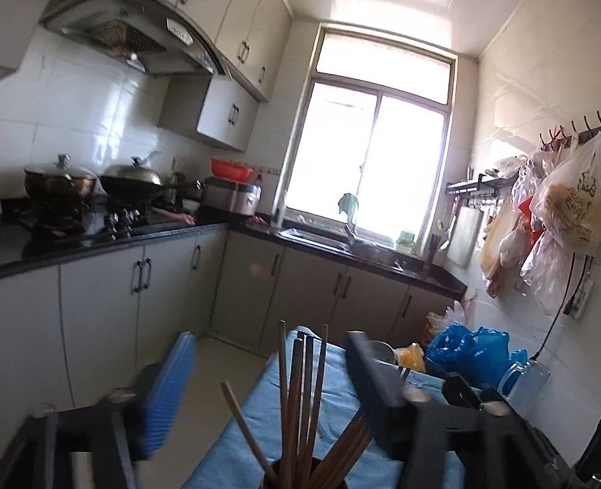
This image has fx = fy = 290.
Query: How far does point (226, 73) lie from the point of view of this shot (metres)? Roughly is fine.
Result: approximately 1.2 metres
Query: For this image, determine the depth of point (307, 179). In metres, please. Roughly is fine.
Result: approximately 2.2 metres
Query: how far away is point (307, 179) from point (162, 275)
In metres, please. Roughly is fine.
Result: approximately 1.4 metres
Query: Is point (197, 78) nearer than 3 metres to the camera or not? Yes or no?
Result: yes
Query: What's farther from the viewpoint: point (159, 217) or point (82, 419)?
Result: point (159, 217)
Query: Judge whether point (162, 275) lies more than 2 metres away from the camera. Yes or no?
Result: no
Query: What's the straight distance from point (197, 78) over to point (226, 73) (metres)? Roughly is fine.
Result: approximately 0.3 metres
Query: Along the viewing direction, how far away is point (360, 49) (metres)? Roughly is fine.
Result: approximately 2.0 metres
